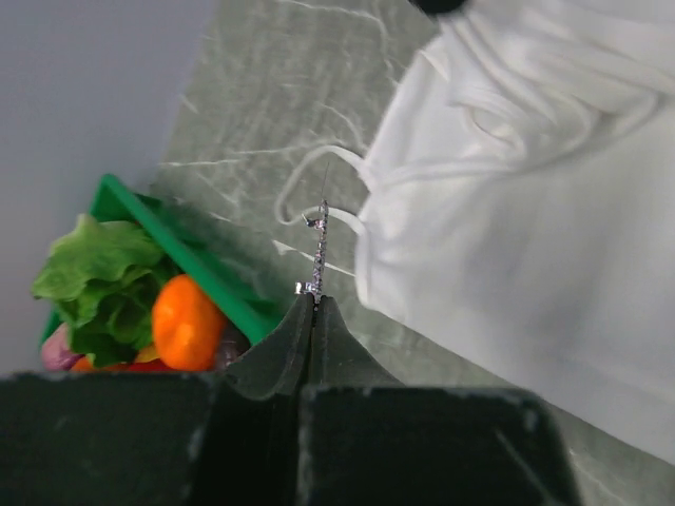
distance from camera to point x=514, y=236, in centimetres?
Approximately 21.7 cm.
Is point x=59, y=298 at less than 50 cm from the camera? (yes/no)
Yes
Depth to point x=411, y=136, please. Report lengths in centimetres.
Maybe 27.6 cm.
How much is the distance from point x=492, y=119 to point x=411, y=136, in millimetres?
About 55 mm, straight-line.
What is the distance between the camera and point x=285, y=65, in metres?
Roughly 0.391 m from the viewpoint.
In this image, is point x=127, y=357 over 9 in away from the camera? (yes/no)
Yes
